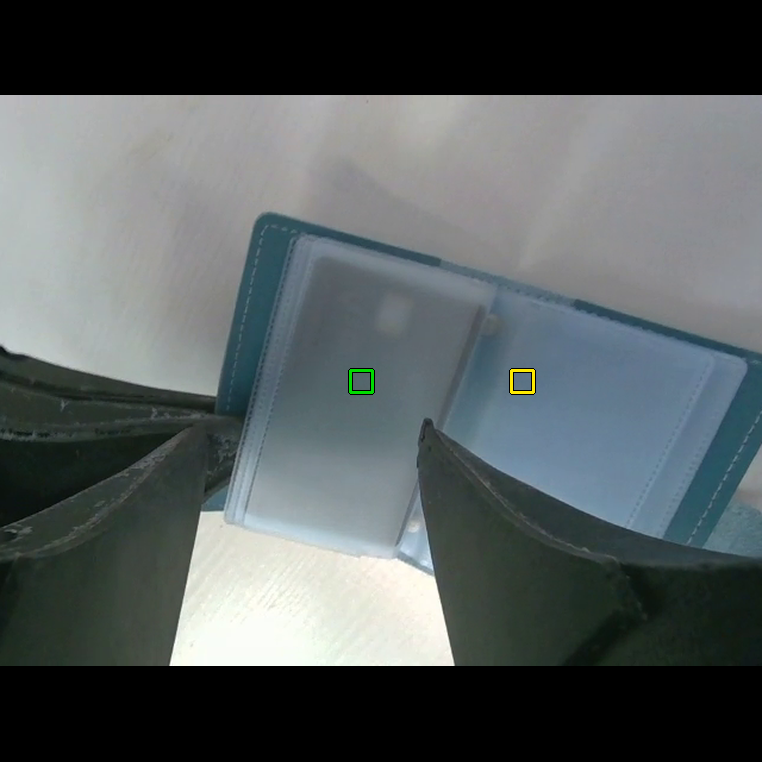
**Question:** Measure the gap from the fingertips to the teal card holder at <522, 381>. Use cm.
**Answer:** 6.7 centimeters

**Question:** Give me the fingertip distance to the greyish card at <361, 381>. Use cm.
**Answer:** 2.3 centimeters

